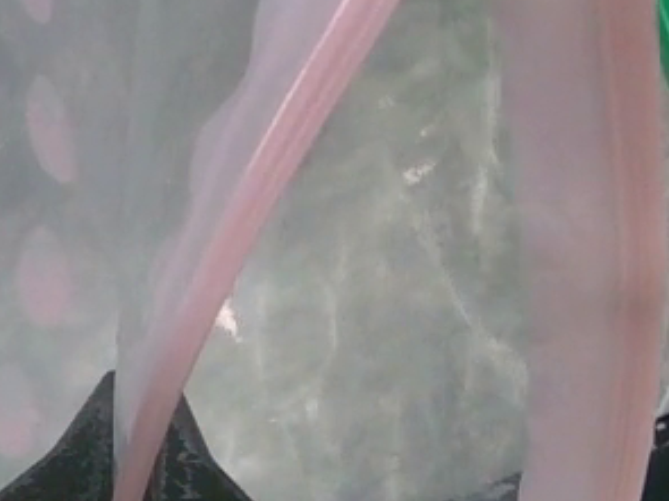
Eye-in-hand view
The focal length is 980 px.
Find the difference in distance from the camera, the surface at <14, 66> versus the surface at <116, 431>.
Depth difference is 8.6 inches.
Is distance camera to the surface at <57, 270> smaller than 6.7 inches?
no
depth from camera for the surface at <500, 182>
Estimated at 14.7 inches.
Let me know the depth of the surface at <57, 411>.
Around 14.5 inches.
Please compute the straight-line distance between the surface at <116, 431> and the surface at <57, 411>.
It comes to 10.8 inches.
